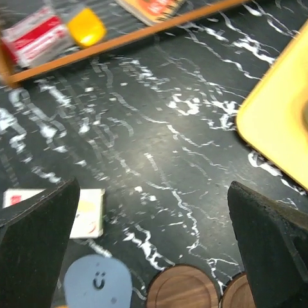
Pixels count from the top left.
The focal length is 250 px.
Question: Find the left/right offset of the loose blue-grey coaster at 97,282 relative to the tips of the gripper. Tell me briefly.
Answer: Maybe 0.070 m to the left.

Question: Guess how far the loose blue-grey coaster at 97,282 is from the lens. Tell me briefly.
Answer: The camera is 0.310 m from the loose blue-grey coaster at 97,282.

